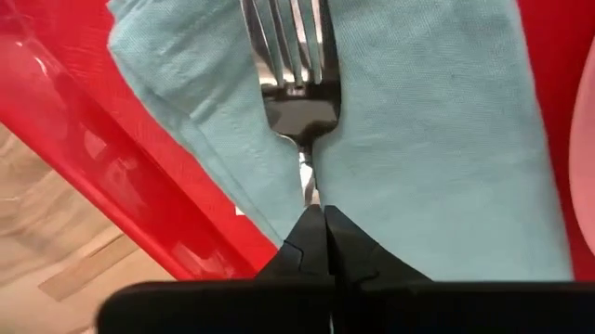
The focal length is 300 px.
what is distance of point (508,21) to the camera

approximately 9.4 centimeters

Find the distance between point (468,222) and the fork seen at (293,65).

approximately 10.3 centimeters

Verify: point (416,99) has smaller depth from the camera than point (199,228). Yes or no?

yes

Depth check: which is nearer the camera, point (216,182) or the fork seen at (293,65)?

the fork seen at (293,65)

Camera-to-point (283,147) range?

approximately 12.2 centimeters

What is the distance between the camera and point (468,222)?

approximately 13.5 centimeters

Need depth of point (440,177) from the camera.

approximately 12.5 centimeters

